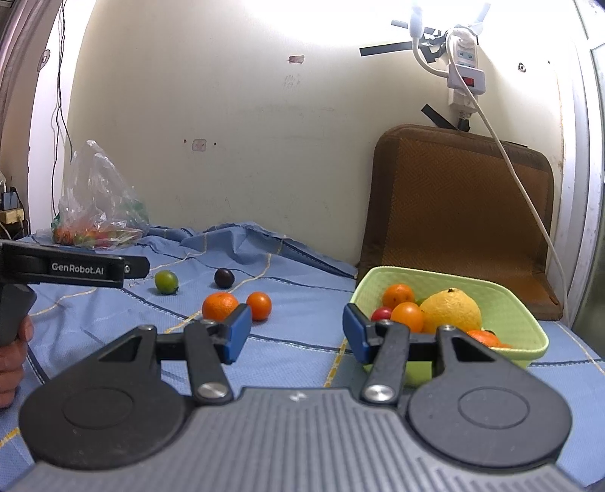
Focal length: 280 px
how far away is the point at (161, 243) from the camera in this shot
In millimeters, please. Approx. 547 millimeters
Who's closer to the camera, the point at (250, 383) or the point at (277, 89)? The point at (250, 383)
How far is the point at (323, 132) away from the point at (266, 11) in millimeters? Approx. 316 millimeters
The point at (266, 11) vs the point at (161, 77), which is nearer the lens? The point at (266, 11)
Compute the depth of the point at (330, 247) in camera coordinates. In millimeters, please. Approx. 525 millimeters
Depth estimate for the point at (323, 132), please. In millimeters, please. Approx. 482 millimeters
